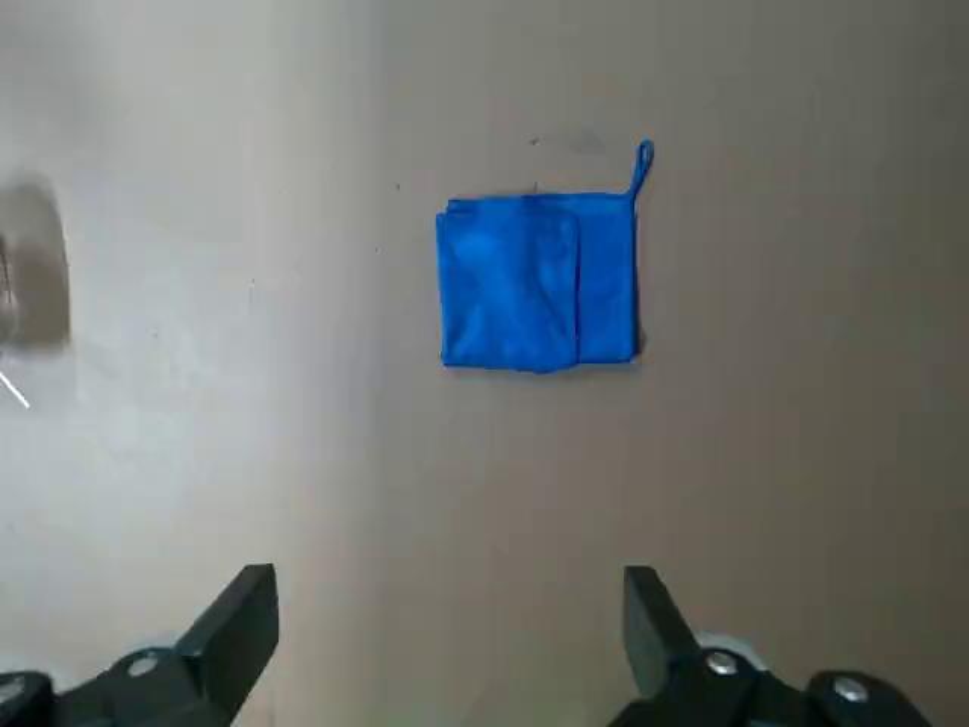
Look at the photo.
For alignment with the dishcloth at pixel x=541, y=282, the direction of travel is right.
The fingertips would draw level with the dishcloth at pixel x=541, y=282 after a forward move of 36.2 centimetres.
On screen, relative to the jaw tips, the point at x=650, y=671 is lower.
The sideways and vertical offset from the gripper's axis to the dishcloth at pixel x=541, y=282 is 5.4 centimetres right and 8.5 centimetres up.
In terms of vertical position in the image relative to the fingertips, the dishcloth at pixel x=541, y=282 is further up.
